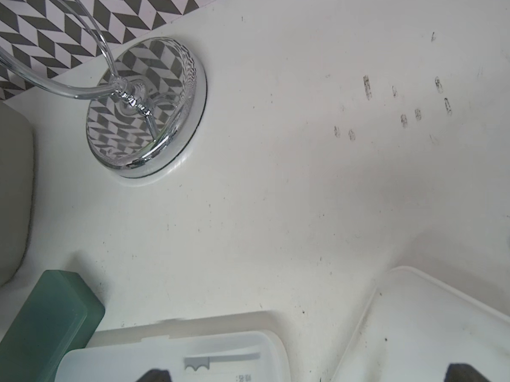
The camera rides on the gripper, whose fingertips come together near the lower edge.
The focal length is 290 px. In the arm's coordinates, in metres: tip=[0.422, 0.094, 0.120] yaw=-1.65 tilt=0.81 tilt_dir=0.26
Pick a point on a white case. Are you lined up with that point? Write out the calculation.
White case: at (435, 345)
Where the gripper would land if lowered vertically: (341, 337)
Gap right in the image ≈ 0.054 m
Gap up in the image ≈ 0.002 m
Image right, in the arm's axes = (cos(yaw), sin(yaw)) = (cos(-1.65), sin(-1.65)) = (-0.079, -0.997)
Image up, in the arm's axes = (-sin(yaw), cos(yaw)) = (0.997, -0.079)
Move = gap right · image right + gap up · image up = 0.054 · (-0.079, -0.997) + 0.002 · (0.997, -0.079) = (-0.002, -0.054) m
Goal = tip + move = (0.422, 0.094) + (-0.002, -0.054) = (0.420, 0.040) m
Distance to move = √((-0.002)² + (-0.054)²) = 0.054 m
Lined up (within 0.02 m)? 0.054 ≥ 0.02, so no
